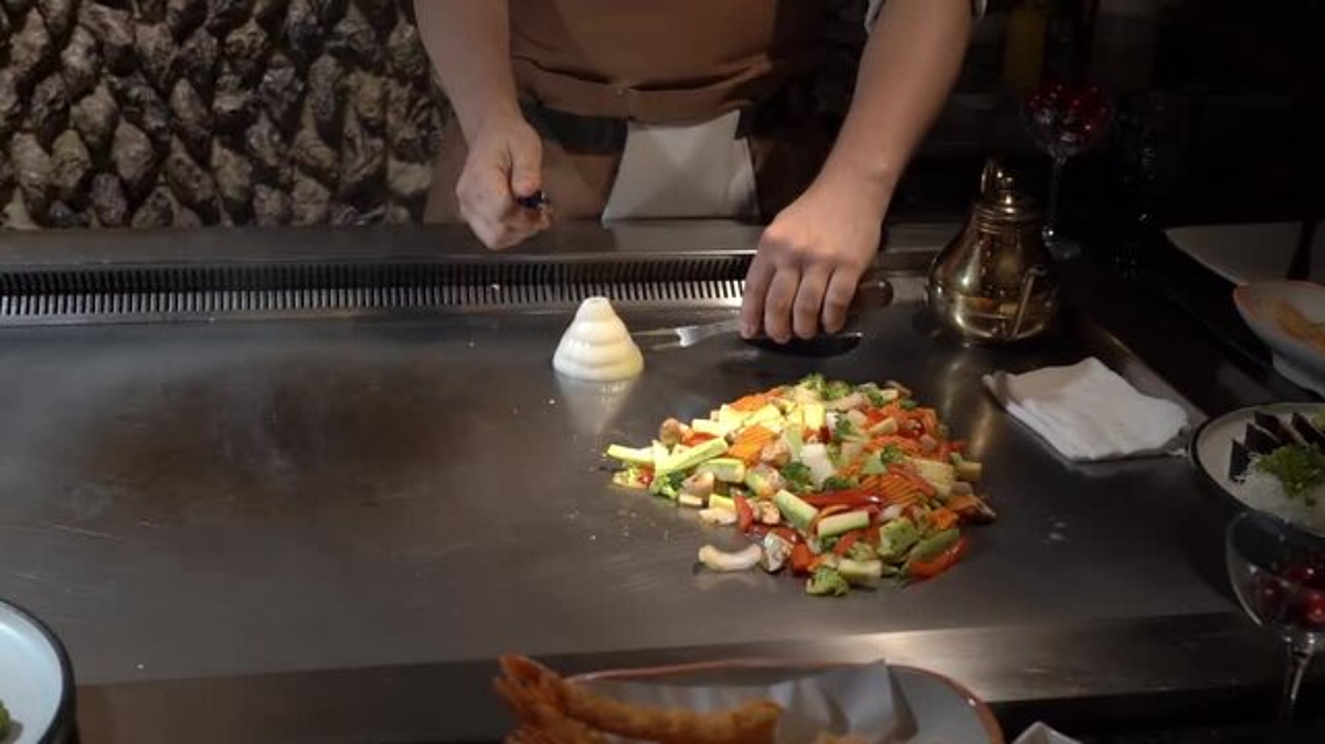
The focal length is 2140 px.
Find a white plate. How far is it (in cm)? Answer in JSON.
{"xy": [1249, 249], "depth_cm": 210.5}
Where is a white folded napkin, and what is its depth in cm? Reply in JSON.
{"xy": [1088, 412], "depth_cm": 179.2}
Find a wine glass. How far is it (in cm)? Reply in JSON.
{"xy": [1280, 590], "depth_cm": 141.3}
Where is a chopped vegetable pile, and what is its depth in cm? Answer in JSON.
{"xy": [819, 482], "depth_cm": 167.6}
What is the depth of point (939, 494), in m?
1.659
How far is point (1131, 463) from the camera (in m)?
1.756
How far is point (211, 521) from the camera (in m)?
1.634
